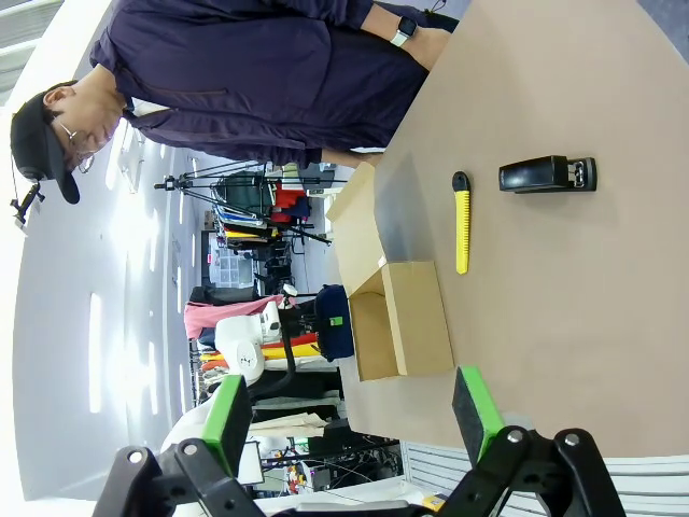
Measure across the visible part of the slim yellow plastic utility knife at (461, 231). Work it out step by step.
Real size: about 14.7 cm
Opposite edges: (461, 171), (461, 274)
Size in the image = 274 - 171 = 103 px
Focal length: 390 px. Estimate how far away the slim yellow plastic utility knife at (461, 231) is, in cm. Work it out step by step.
Distance = focal length * real size / size in the image = 390 * 14.7 / 103 = 55.7 cm
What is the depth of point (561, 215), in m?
0.365
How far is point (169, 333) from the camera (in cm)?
548.1
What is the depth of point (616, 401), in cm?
29.2
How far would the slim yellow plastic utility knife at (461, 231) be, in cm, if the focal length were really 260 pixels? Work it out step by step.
Distance = focal length * real size / size in the image = 260 * 14.7 / 103 = 37.1 cm
